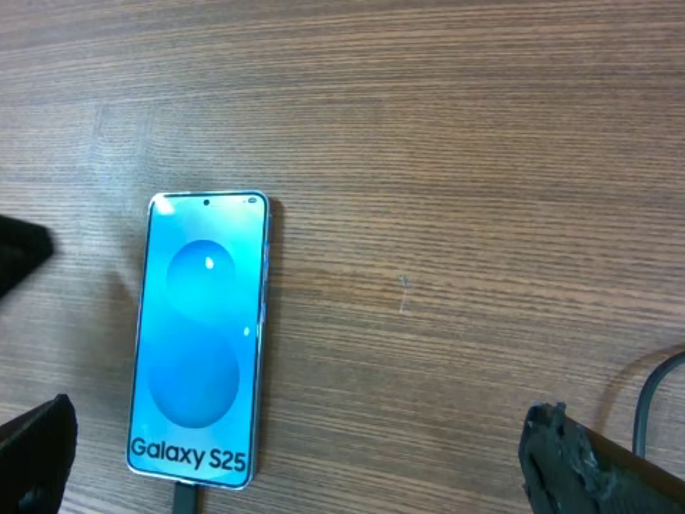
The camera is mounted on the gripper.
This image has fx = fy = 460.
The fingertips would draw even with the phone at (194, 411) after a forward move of 10 centimetres.
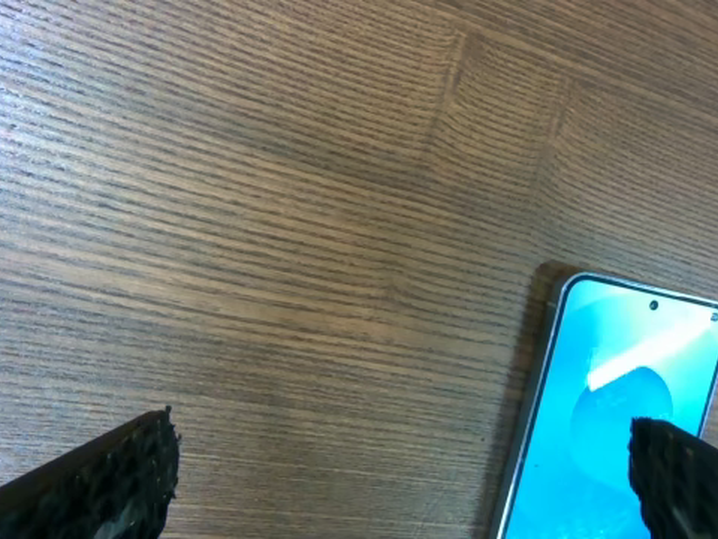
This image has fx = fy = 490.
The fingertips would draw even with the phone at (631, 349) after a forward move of 6 centimetres.
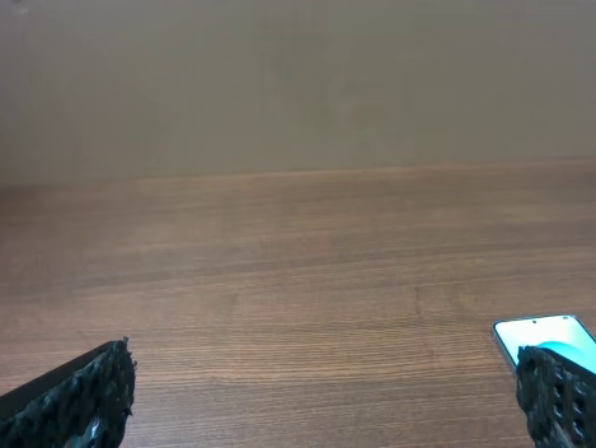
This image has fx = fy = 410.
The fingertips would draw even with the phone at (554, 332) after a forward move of 18 centimetres.
